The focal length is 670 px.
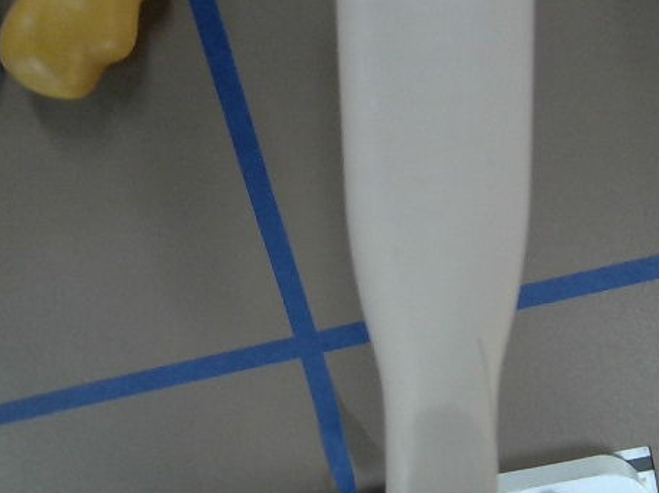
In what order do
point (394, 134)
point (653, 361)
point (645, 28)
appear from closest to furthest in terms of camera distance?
point (394, 134), point (645, 28), point (653, 361)

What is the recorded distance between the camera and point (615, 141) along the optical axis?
0.799 ft

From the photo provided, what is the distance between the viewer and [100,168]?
0.897ft

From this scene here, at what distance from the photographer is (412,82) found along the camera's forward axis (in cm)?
11.3

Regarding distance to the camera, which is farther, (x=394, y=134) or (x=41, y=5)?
(x=41, y=5)

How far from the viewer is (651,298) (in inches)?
10.13

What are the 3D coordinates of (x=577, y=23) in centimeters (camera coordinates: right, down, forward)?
(8.9, -8.0, 23.5)

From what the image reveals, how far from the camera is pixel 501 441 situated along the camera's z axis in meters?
0.282

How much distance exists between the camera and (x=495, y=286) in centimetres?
11.8

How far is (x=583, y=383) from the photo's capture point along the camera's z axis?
0.270 m

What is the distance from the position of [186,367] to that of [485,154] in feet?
0.690

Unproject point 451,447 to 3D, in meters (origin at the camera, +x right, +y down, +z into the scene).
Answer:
(0.022, 0.036, 0.117)

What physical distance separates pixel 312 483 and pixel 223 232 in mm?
121

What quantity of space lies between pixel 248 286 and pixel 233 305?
1.1 cm

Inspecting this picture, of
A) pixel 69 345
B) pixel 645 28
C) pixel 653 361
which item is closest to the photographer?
pixel 645 28

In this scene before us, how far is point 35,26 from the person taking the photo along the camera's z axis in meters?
0.238

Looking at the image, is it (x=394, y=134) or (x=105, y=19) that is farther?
(x=105, y=19)

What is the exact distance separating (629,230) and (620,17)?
0.079 meters

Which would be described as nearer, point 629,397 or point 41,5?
point 41,5

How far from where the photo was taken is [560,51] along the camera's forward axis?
23.8 cm

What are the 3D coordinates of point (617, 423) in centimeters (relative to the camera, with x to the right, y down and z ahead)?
(12.3, 7.5, 27.3)

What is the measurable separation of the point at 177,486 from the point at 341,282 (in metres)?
0.127

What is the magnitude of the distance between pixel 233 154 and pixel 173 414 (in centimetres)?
12.0
